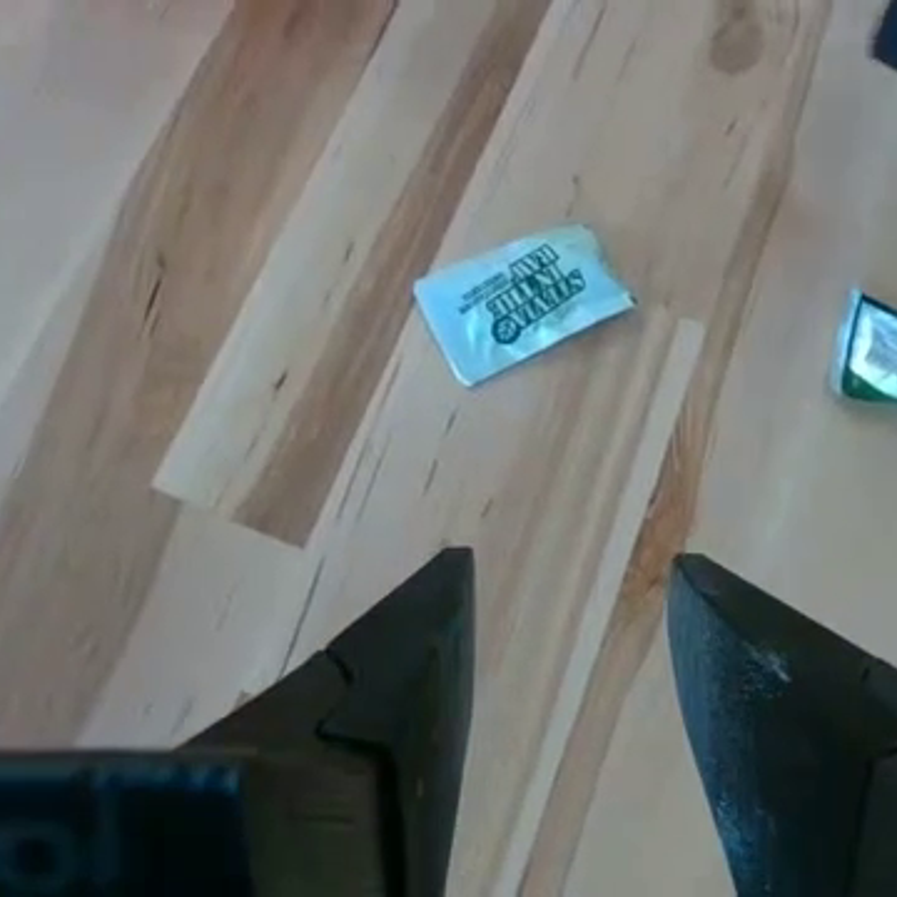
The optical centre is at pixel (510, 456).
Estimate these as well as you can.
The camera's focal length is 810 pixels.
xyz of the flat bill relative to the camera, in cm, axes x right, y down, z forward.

(0.4, -4.7, 24.5)

